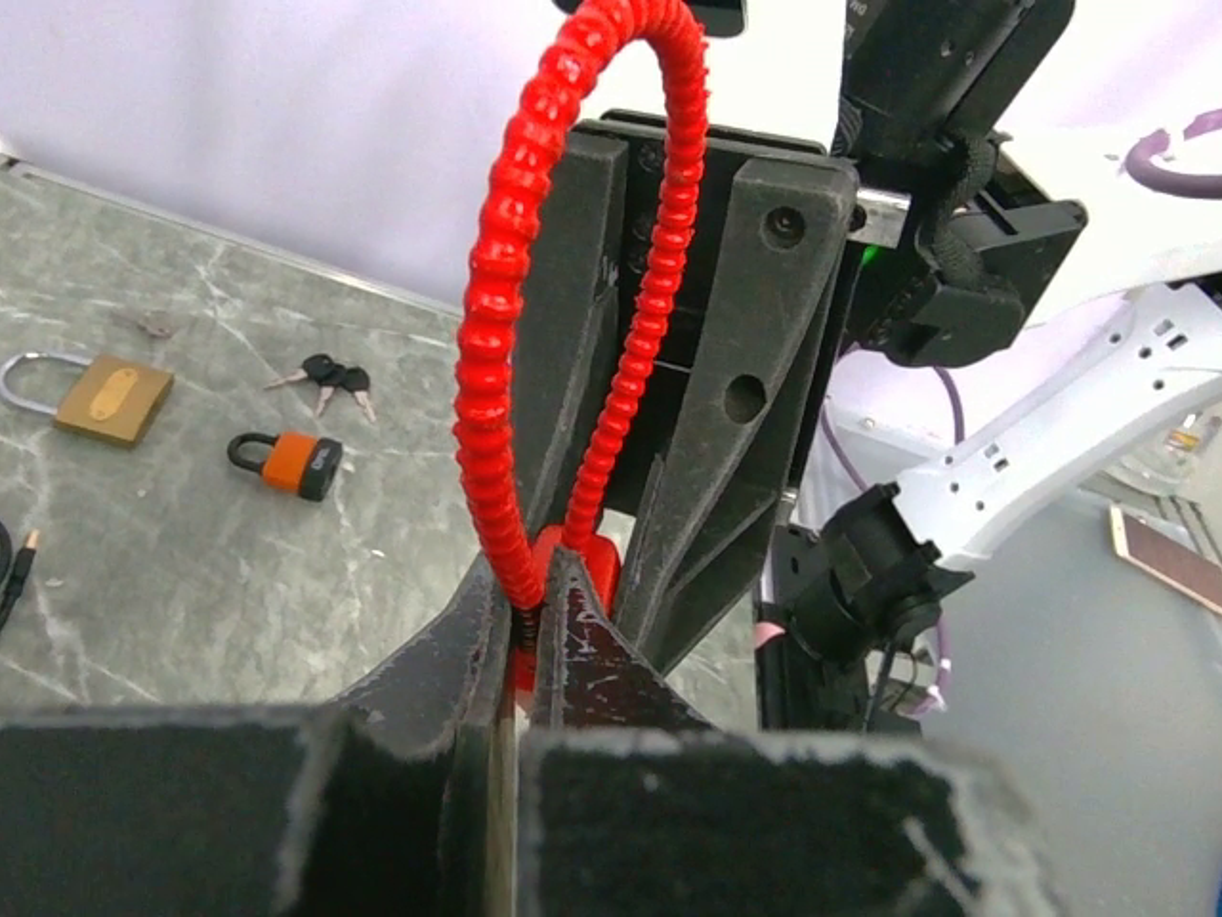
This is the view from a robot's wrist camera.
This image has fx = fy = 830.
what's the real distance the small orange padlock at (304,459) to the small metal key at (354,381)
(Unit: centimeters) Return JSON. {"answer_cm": 10.4}
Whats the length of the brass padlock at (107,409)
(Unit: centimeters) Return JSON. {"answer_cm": 11.2}
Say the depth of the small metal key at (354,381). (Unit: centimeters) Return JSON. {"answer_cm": 64.0}
